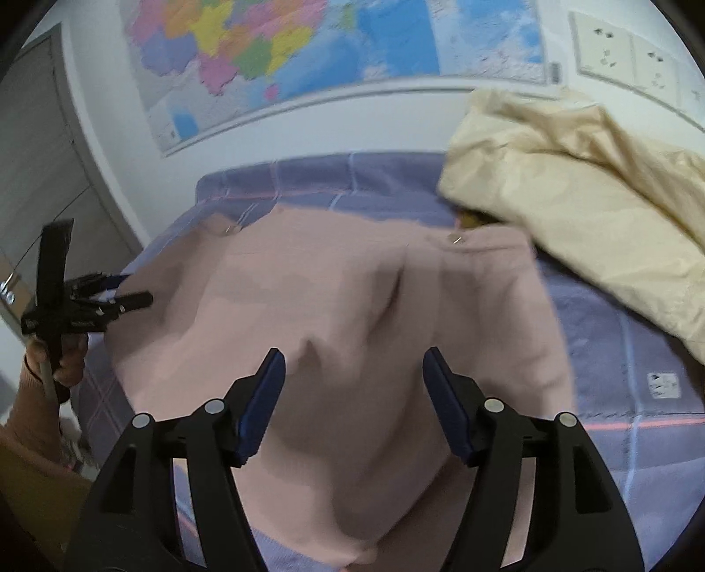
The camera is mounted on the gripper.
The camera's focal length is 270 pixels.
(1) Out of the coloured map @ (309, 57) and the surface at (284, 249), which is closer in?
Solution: Closer: the surface at (284, 249)
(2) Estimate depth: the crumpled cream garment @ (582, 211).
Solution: About 0.154 m from the camera.
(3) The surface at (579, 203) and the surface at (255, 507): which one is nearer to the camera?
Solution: That's the surface at (255, 507).
